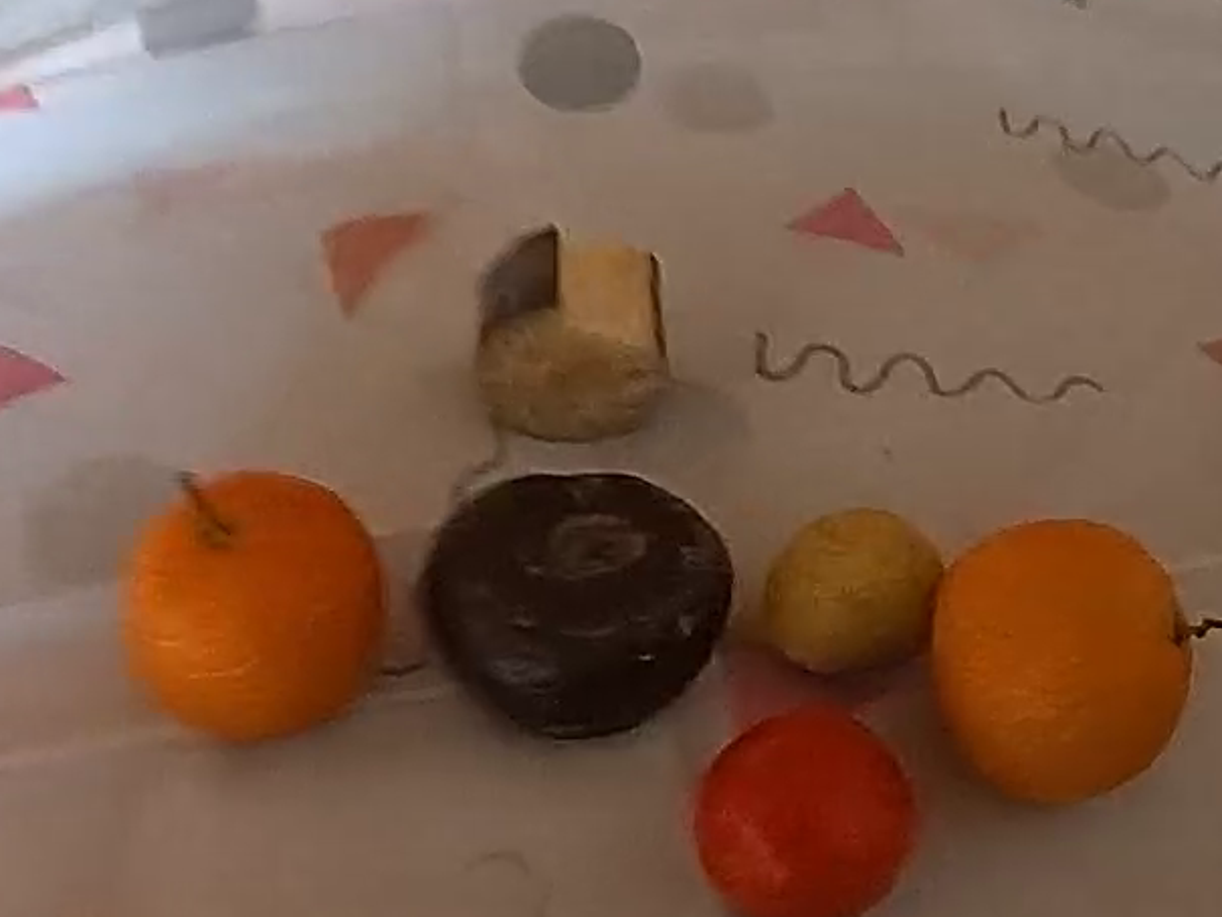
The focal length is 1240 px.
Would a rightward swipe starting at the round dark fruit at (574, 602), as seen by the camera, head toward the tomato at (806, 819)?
yes

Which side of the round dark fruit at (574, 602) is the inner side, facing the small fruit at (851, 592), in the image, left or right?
right

